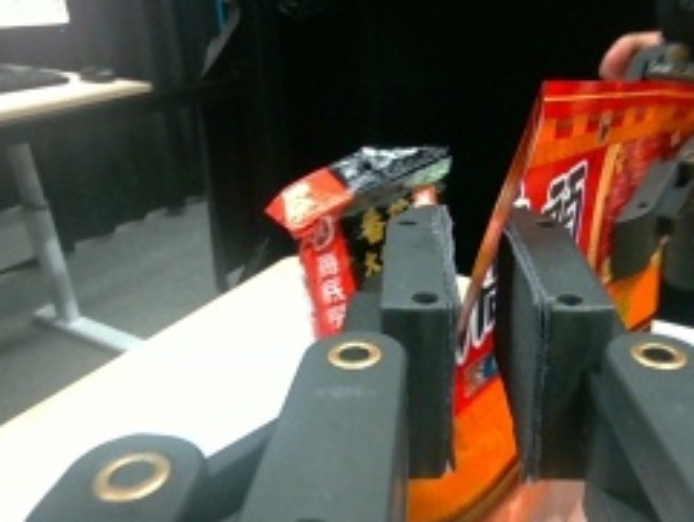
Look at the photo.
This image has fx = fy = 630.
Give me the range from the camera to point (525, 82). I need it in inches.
Roughly 46.8 inches.
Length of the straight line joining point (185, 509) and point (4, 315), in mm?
Roughly 2342 millimeters.
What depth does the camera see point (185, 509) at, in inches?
Roughly 2.2 inches.
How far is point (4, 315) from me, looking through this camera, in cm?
Roughly 213.7 centimeters.
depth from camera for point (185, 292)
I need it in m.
Roughly 2.195 meters.
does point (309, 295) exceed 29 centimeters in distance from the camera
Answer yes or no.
Yes.
